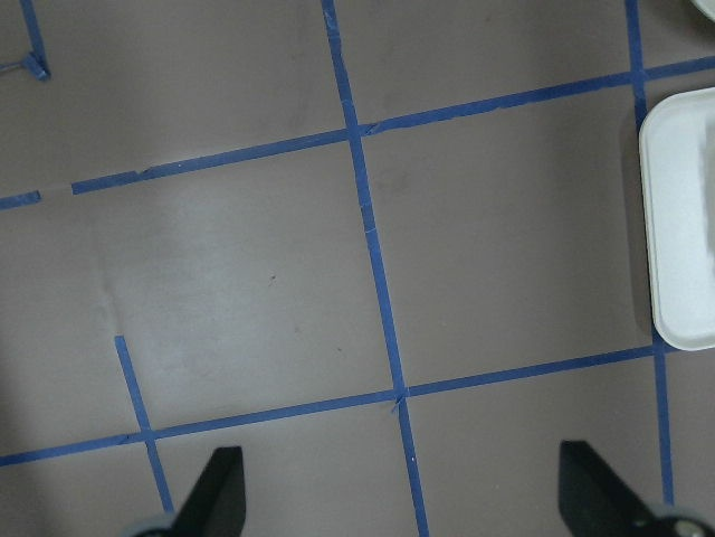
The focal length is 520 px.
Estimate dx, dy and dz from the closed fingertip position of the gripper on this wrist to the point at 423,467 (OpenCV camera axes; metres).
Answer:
(0.047, 0.135, 0.338)

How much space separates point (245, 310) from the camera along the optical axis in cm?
46.9

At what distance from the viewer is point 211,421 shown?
0.492m

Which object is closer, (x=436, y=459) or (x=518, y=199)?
(x=518, y=199)

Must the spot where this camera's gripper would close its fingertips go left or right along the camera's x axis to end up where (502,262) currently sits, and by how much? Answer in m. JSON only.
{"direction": "right", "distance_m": 0.111}

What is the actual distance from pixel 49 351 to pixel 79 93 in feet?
0.776

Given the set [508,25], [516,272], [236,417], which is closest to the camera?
[508,25]

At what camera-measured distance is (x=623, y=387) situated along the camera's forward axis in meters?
0.478

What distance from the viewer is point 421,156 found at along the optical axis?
0.440 metres

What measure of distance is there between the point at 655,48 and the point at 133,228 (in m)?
0.466

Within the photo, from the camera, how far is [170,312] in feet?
1.545

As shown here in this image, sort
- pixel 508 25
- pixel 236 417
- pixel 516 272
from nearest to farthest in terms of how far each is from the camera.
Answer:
1. pixel 508 25
2. pixel 516 272
3. pixel 236 417

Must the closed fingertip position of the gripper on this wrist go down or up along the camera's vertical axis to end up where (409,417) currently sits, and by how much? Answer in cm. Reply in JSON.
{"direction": "down", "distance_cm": 8.4}

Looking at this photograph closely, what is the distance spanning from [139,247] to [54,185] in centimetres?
9.0

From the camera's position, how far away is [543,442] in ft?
1.610

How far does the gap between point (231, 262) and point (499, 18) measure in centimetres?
30.5

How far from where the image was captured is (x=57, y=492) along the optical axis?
51.0 cm

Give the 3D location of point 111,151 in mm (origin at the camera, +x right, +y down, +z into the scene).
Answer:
(-218, -97, 443)

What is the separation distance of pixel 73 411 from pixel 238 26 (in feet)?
1.262

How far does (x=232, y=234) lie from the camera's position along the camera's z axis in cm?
45.6

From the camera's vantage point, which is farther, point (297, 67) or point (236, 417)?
point (236, 417)

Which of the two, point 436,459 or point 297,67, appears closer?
point 297,67

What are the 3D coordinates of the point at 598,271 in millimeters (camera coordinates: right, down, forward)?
(207, 6, 457)

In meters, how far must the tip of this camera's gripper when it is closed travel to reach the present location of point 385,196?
0.312

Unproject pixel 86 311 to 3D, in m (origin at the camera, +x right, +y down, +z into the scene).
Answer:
(-0.254, 0.043, 0.472)

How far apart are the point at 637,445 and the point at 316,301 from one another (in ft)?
1.096

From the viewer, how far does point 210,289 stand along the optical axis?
46.6 centimetres
